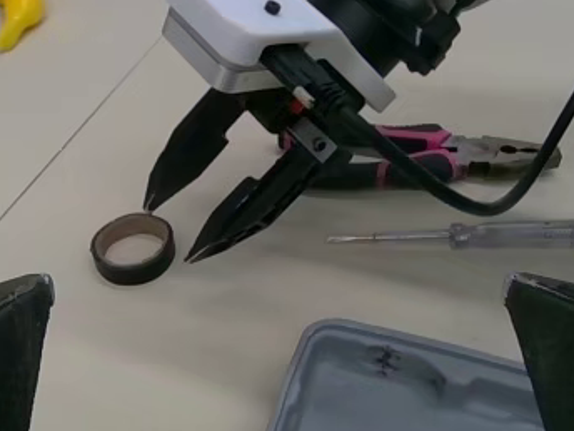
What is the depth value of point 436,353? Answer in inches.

11 inches.

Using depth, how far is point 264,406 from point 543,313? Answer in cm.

19 centimetres.

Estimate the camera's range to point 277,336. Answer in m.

0.29 metres.

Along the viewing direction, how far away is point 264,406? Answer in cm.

27 centimetres.

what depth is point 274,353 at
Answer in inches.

11 inches.

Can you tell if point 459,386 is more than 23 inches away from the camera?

Nope.

